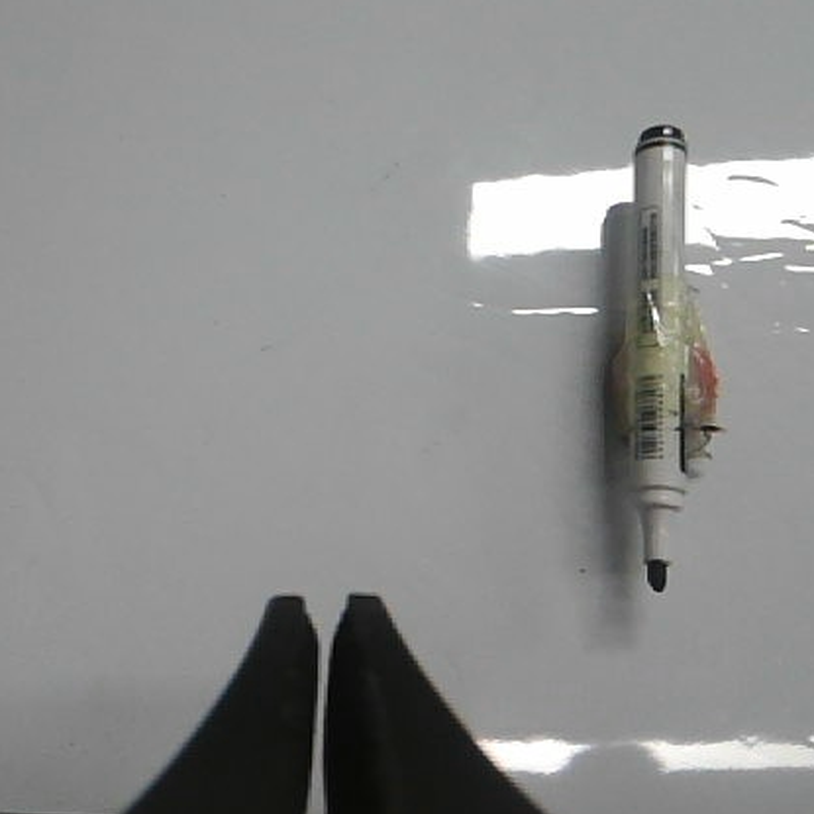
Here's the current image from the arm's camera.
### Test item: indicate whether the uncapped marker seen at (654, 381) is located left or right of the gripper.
right

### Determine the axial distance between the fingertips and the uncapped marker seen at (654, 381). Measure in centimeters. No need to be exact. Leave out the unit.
14

